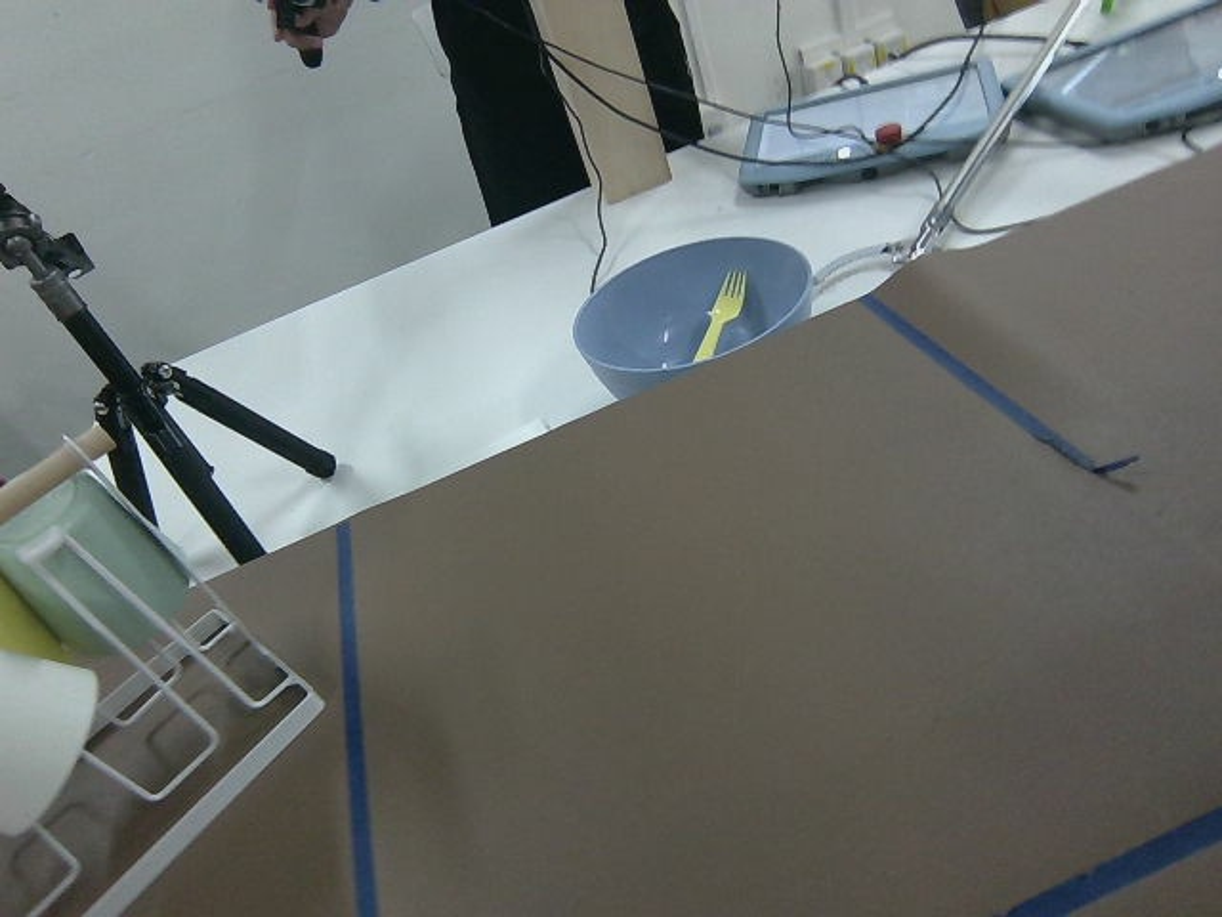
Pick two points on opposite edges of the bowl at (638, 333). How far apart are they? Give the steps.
Real span ≈ 19.4 cm
Edges: (581, 352), (804, 257)
Apparent span = √((804 - 581)² + (352 - 257)²) = 242 px
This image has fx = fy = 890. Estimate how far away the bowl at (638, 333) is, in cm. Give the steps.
Depth = focal length · real span / apparent span = 890 · 19.4 / 242 = 71.3 cm
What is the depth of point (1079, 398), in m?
0.483
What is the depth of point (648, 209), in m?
1.100
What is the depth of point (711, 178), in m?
1.112
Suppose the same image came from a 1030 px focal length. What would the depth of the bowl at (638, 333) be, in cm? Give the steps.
Depth = focal length · real span / apparent span = 1030 · 19.4 / 242 = 82.6 cm
